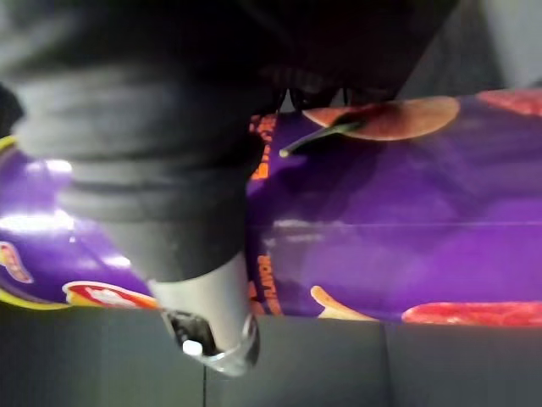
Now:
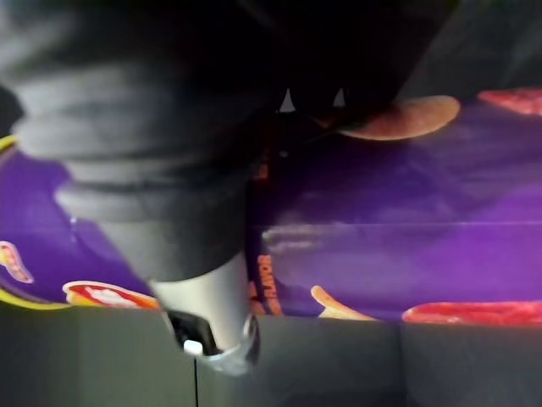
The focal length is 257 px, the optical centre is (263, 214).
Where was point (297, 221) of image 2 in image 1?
moved
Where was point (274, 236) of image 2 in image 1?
moved
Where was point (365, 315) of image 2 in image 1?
on the gripper
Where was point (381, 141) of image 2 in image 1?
on the gripper
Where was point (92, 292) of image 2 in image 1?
on the gripper
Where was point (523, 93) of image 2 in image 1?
on the gripper
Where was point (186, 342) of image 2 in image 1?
on the gripper
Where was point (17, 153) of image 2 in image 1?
on the gripper
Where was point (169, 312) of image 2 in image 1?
on the gripper
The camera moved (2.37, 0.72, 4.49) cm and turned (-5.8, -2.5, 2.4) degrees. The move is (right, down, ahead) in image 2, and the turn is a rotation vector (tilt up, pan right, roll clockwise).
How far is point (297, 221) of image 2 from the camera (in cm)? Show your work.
In image 1: it moved, so can't triangulate
Depth ≈ 7.2 cm
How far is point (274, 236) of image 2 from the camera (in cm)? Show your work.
In image 1: it moved, so can't triangulate
Depth ≈ 7.4 cm
